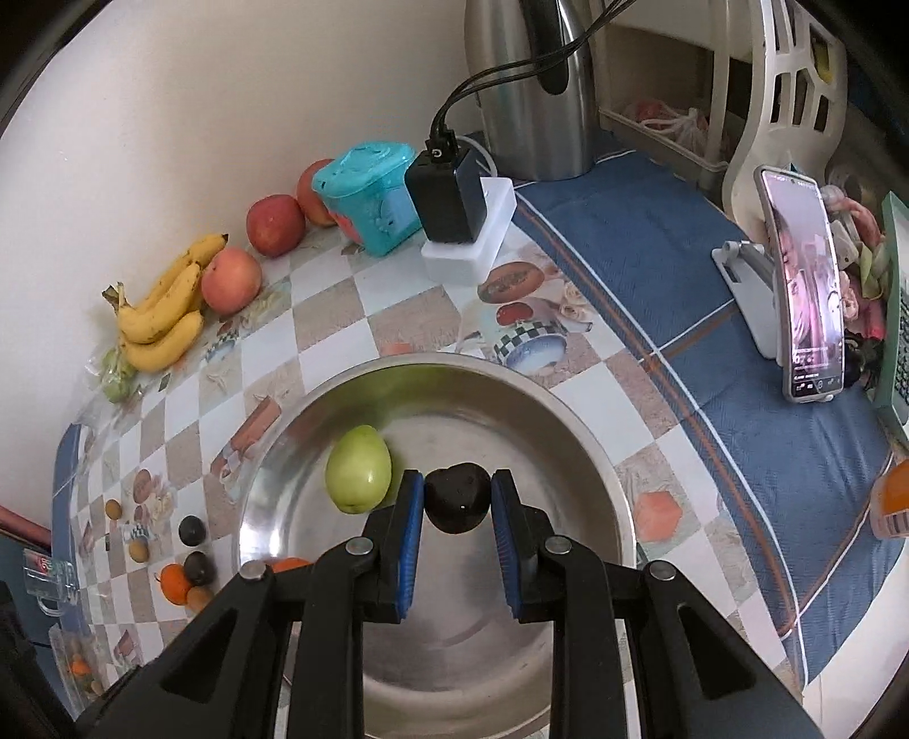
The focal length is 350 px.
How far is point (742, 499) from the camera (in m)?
0.147
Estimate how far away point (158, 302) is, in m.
0.288
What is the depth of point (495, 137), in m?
0.291
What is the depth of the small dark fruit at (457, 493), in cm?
12.5
